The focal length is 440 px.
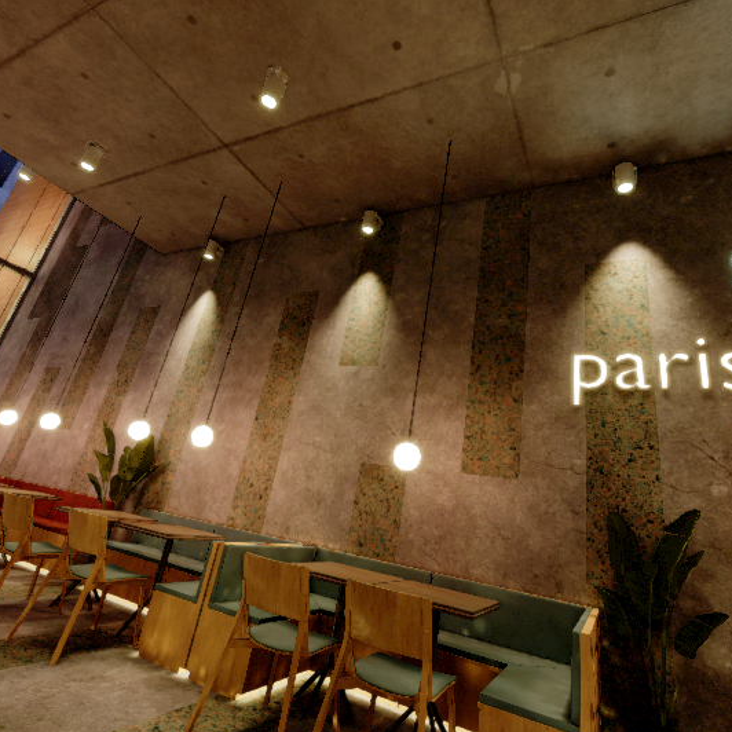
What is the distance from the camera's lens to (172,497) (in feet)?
17.7

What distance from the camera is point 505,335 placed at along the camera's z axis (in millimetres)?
4086

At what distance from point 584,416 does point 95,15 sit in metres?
5.22

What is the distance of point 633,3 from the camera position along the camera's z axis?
2.74 meters

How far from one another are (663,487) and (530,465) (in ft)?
3.05

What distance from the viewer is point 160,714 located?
8.35 feet

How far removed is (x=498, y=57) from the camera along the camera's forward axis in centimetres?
326

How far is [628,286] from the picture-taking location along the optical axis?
3.69 m

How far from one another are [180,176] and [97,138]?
91 centimetres

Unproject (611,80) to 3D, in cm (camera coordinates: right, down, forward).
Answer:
(195, -227, 325)

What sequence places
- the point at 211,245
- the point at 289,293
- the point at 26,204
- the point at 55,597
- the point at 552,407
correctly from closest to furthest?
the point at 552,407 < the point at 55,597 < the point at 289,293 < the point at 211,245 < the point at 26,204

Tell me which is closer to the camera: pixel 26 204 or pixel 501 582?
pixel 501 582

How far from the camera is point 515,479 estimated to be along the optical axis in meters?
3.62

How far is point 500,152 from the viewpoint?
162 inches

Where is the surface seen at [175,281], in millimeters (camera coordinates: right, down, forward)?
(-2976, -1353, 7027)

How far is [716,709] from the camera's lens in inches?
104

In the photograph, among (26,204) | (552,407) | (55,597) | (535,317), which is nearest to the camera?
(552,407)

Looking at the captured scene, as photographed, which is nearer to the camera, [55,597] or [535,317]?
[535,317]

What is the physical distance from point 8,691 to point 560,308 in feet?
14.8

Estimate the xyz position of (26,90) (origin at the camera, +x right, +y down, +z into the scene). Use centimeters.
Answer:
(-347, -285, 456)

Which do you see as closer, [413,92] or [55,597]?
[413,92]

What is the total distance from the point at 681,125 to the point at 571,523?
135 inches

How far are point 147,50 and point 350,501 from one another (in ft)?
14.6
